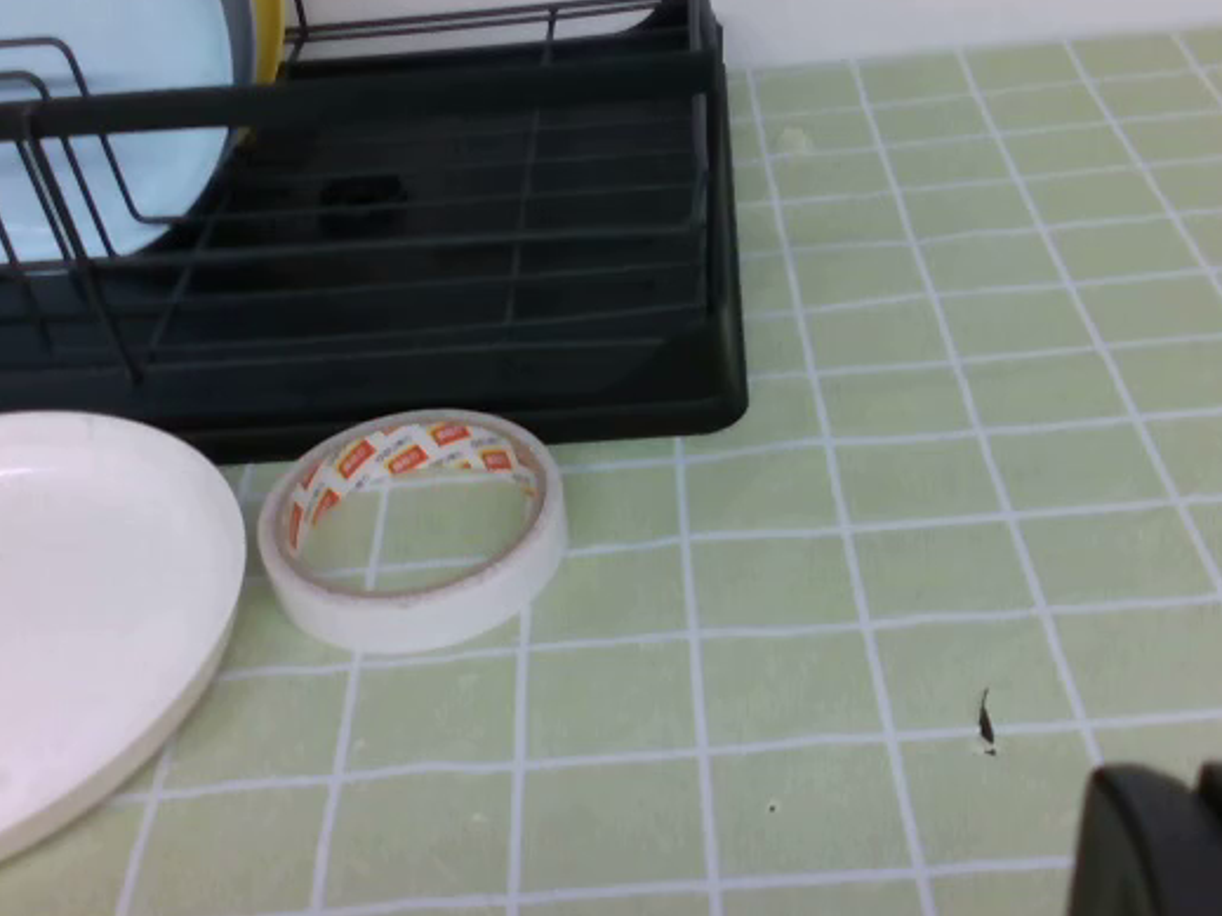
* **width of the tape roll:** 0.09 metres
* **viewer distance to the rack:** 0.55 metres
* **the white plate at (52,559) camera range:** 0.44 metres
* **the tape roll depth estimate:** 0.46 metres
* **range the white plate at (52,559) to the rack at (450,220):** 0.20 metres
